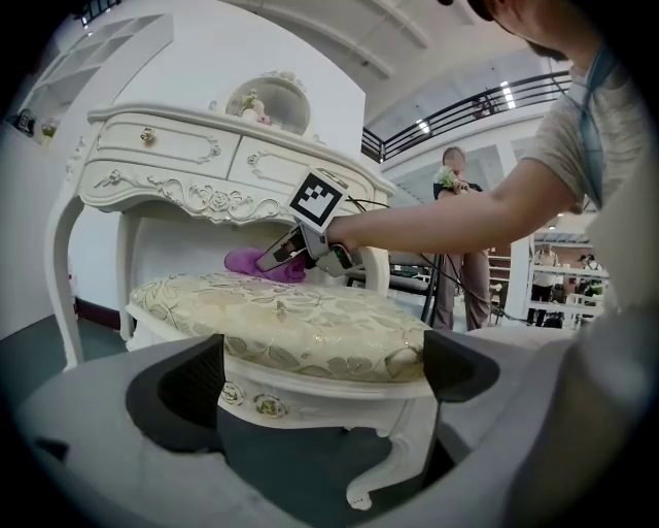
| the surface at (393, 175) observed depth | 2873 millimetres |
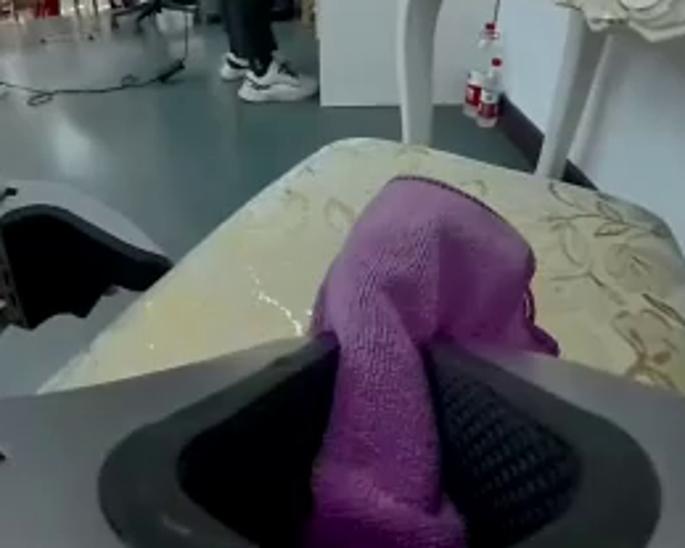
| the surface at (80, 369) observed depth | 147 millimetres |
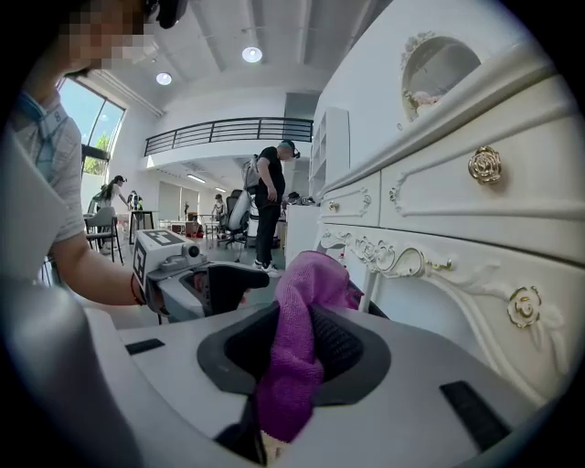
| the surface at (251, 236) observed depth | 2789 millimetres |
